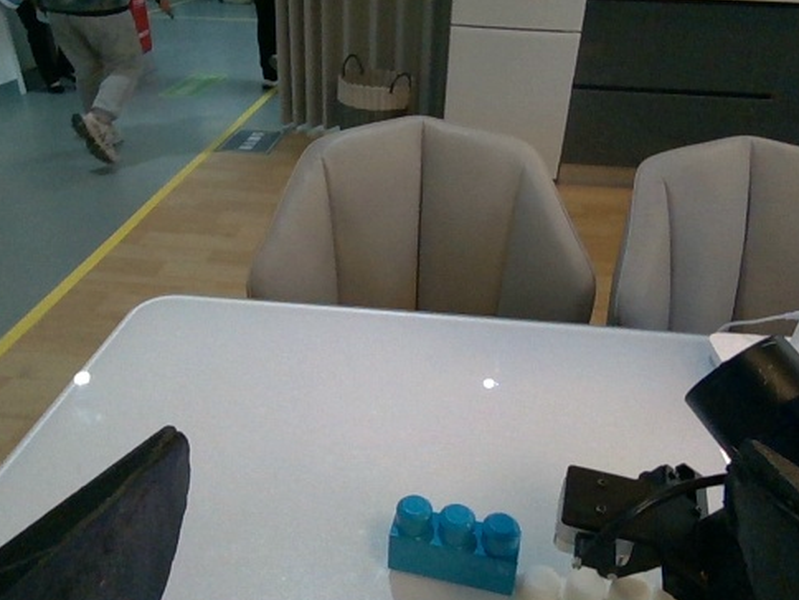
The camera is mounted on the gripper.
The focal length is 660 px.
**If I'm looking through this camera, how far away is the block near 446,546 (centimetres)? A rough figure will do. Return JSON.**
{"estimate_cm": 47}

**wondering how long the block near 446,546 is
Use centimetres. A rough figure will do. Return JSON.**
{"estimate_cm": 9}

